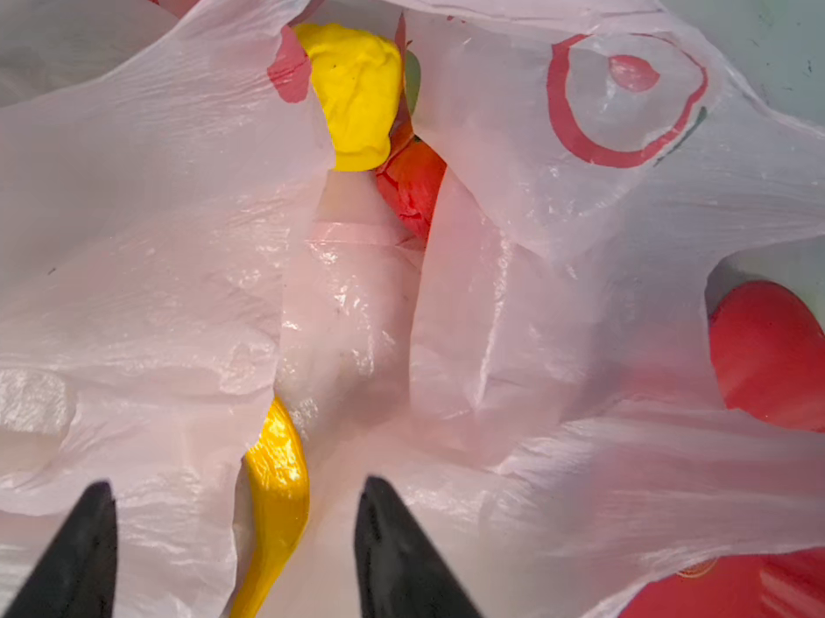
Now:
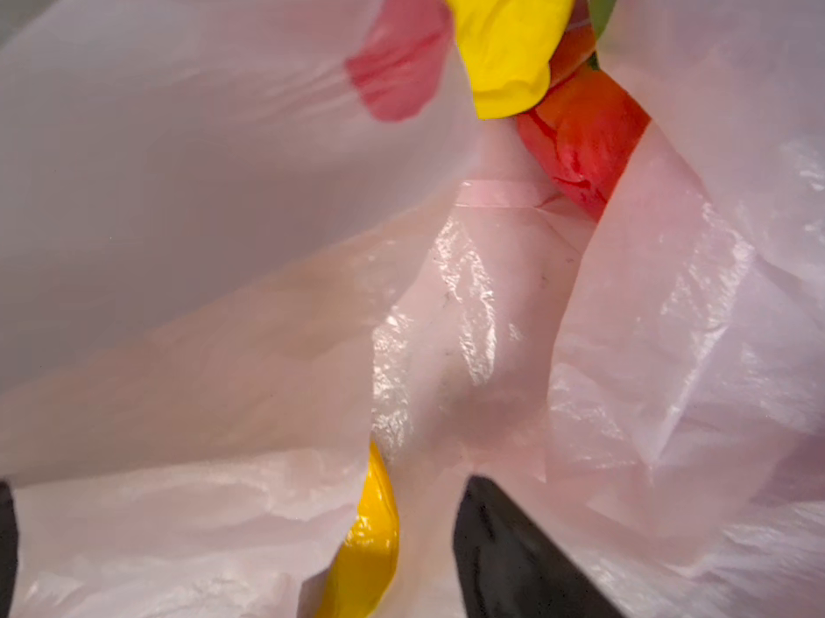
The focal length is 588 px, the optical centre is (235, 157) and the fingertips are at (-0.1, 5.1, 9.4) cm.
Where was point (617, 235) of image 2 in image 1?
[439, 245]
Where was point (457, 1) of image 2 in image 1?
[327, 93]
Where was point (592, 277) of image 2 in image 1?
[428, 278]
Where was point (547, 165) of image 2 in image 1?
[395, 207]
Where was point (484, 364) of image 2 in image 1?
[367, 363]
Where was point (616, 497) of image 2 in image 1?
[453, 428]
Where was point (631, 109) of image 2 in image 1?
[436, 160]
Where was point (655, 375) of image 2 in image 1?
[472, 341]
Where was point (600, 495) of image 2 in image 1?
[443, 429]
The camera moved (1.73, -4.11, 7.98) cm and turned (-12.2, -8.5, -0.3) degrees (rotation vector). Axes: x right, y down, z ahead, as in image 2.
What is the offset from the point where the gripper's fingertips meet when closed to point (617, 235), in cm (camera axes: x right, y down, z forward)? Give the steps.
Match in image 1: (439, 245)
Lens distortion: small
Corrected for the turn = (439, 245) rotated by (12.2, 8.5, 0.3) degrees = (540, 122)
Disparity in y = 122 - 235 = -113 px
Pixels from centre = 122 - 157 = -35 px
Depth = (focal length * move down - pixels from centre * move ahead) / disparity = (588 * (-4.11) - (-35) * 7.98) / (-113) = (-2416.68 - (-279.3)) / (-113) = -2137.38 / (-113) = 18.9 cm
Right of the camera ≈ 12.3 cm
Down from the camera ≈ 2.3 cm
Offset = (right, down, depth) - fingertips = (12.3, 2.3, 18.9) - (-0.1, 5.1, 9.4) = (12.4, -2.8, 9.5) cm
Between the fingers? no
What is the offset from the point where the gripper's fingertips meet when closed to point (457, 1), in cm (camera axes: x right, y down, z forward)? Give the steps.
Match in image 1: (327, 93)
Lens distortion: small, but non-square pixels can throw off triangulation
Depth ≈ 16.2 cm
Right of the camera ≈ 6.1 cm
Down from the camera ≈ -4.0 cm
Offset = (right, down, depth) - fingertips = (6.1, -4.0, 16.2) - (-0.1, 5.1, 9.4) = (6.2, -9.1, 6.8) cm
Between the fingers? no
